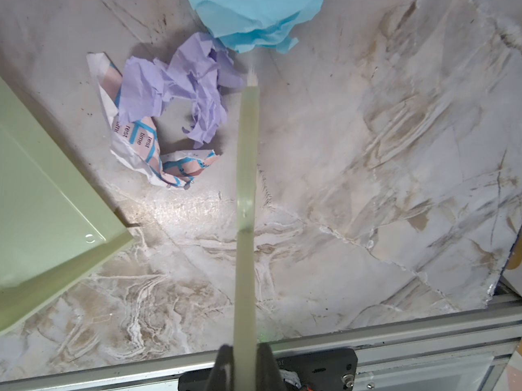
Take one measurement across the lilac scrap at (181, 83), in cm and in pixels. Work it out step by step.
True size: about 5.9 cm
Endpoints: (125, 63), (220, 97)
Size in the image = sqrt((220 - 125)^2 + (97 - 63)^2) = 101 px
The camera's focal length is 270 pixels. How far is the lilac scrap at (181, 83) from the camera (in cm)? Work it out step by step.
Distance from the camera = focal length * true size / size in the image = 270 * 5.9 / 101 = 15.8 cm
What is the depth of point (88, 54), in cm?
16.4
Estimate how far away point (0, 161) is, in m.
0.169
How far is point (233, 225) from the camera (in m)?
0.225
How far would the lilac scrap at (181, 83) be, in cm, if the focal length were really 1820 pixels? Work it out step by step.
Distance from the camera = focal length * true size / size in the image = 1820 * 5.9 / 101 = 106.3 cm
